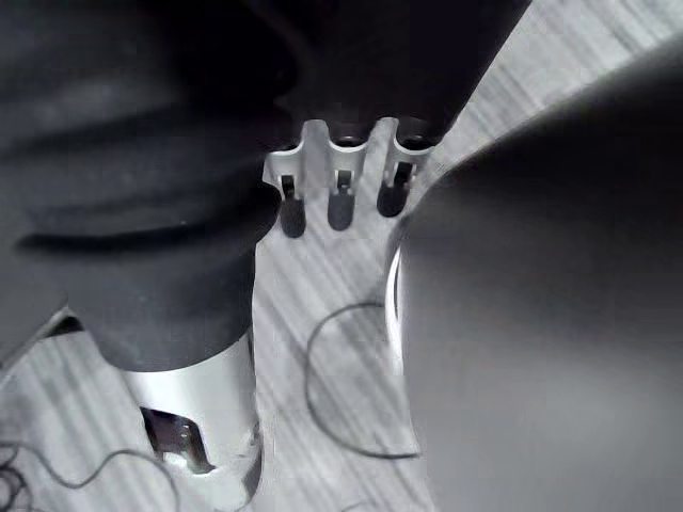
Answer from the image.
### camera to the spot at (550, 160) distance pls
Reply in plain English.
About 10.7 centimetres from the camera.

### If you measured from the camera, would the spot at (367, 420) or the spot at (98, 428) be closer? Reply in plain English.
The spot at (367, 420) is closest.

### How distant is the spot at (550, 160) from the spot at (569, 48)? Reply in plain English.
Somewhere around 55.5 centimetres.

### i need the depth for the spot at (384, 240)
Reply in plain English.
Its depth is about 56.3 centimetres.

